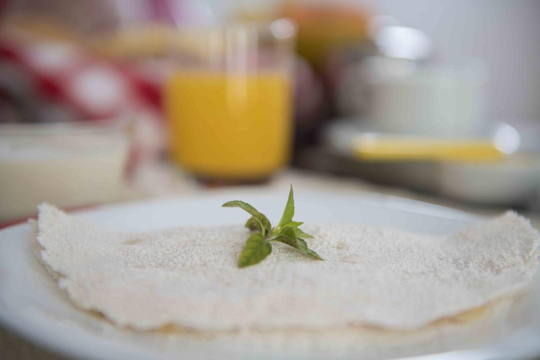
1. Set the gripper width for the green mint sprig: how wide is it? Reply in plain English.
Roughly 3.3 cm.
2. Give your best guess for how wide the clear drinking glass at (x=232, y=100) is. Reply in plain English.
My estimate is 8.2 cm.
